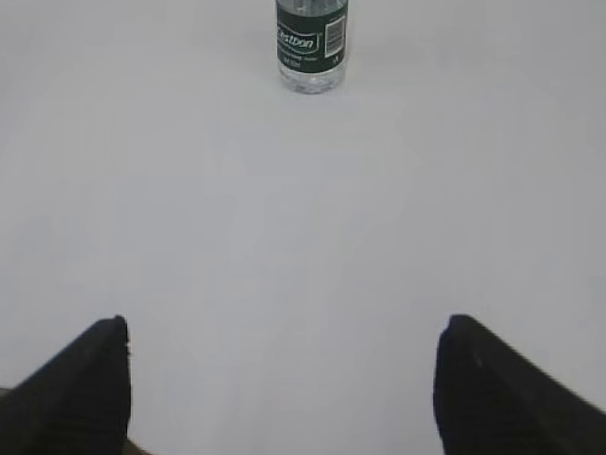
[INFO] range to pixel [418, 124] (cm): 48.2
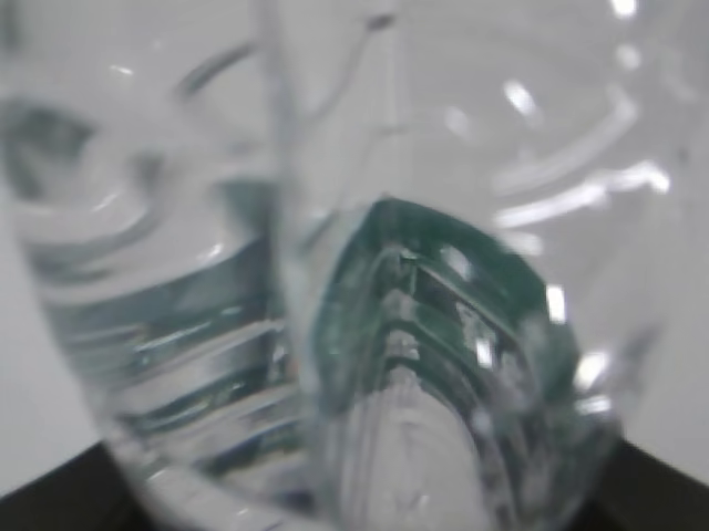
[INFO] range to pixel [13, 350] (cm): 31.1
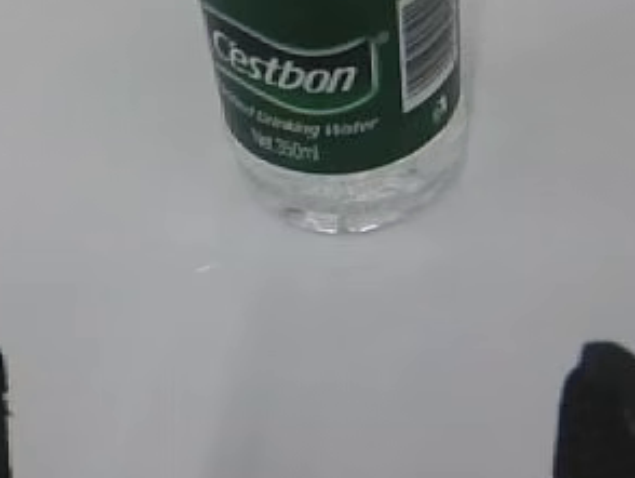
[INFO] range to pixel [586, 31] (cm): 30.0
